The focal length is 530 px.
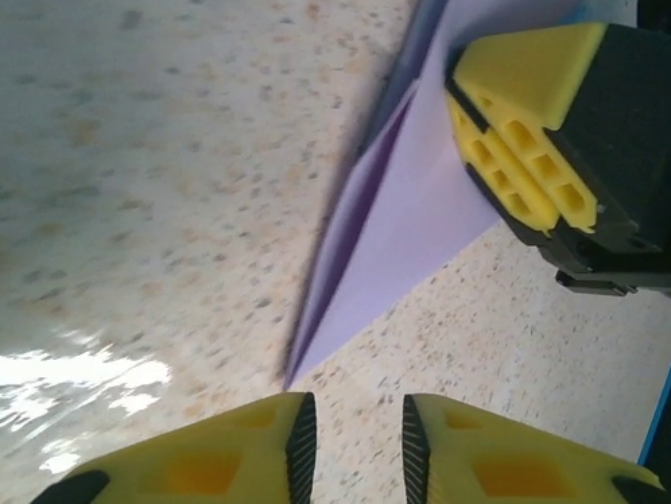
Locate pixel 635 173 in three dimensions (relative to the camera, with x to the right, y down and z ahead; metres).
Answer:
(0.080, -0.021, 0.136)

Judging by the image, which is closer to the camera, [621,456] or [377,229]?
[377,229]

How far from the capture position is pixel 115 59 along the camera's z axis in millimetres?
103

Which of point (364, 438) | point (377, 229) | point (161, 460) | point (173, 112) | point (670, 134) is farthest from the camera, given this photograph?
point (364, 438)

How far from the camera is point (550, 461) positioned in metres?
0.068

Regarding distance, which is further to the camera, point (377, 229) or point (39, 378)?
point (377, 229)

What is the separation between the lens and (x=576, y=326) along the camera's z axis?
326 millimetres

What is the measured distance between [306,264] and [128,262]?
5.3 cm

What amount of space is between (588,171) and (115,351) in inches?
4.98

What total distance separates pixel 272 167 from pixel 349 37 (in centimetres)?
4.2

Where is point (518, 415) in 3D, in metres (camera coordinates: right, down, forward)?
(0.104, 0.093, 0.298)

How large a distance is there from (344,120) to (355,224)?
0.033 meters

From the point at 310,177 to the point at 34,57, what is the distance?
0.235ft

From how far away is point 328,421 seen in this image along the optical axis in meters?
0.181

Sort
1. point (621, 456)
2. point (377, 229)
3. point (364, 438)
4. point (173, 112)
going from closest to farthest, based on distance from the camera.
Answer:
1. point (173, 112)
2. point (377, 229)
3. point (364, 438)
4. point (621, 456)

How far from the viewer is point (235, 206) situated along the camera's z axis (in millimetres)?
132

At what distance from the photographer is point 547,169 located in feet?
0.501

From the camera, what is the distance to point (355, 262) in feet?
0.551

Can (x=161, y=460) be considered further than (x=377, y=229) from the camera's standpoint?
No

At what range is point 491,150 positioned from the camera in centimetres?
17.0

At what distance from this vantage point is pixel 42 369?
0.364ft

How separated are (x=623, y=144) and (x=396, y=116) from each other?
64 mm

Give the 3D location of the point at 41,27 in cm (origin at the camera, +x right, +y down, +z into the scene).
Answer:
(-5.3, -4.0, 9.3)
